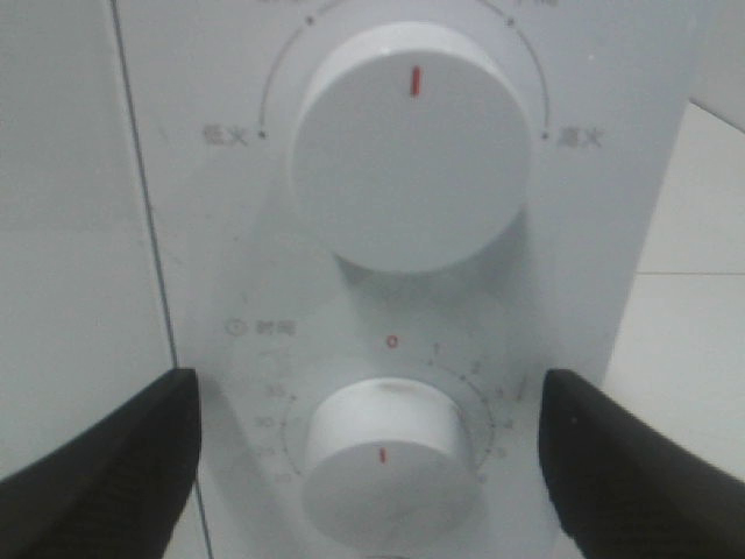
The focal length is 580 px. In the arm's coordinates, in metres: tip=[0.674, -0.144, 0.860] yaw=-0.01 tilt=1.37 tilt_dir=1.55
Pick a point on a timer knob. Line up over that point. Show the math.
Timer knob: pixel (384, 447)
Spot straight below the gripper: (374, 408)
Error right in the image ≈ 0.002 m
Error up in the image ≈ -0.008 m
Image right, in the arm's axes = (cos(yaw), sin(yaw)) = (cos(-0.01), sin(-0.01)) = (1.000, -0.010)
Image up, in the arm's axes = (-sin(yaw), cos(yaw)) = (0.010, 1.000)
Move = error right · image right + error up · image up = 0.002 · (1.000, -0.010) + (-0.008) · (0.010, 1.000) = (0.002, -0.008) m
Goal = tip + move = (0.674, -0.144) + (0.002, -0.008) = (0.676, -0.152) m
Distance to move = √(0.002² + (-0.008)²) = 0.008 m
Already lined up (within 0.02 m)? 0.008 < 0.02, so yes
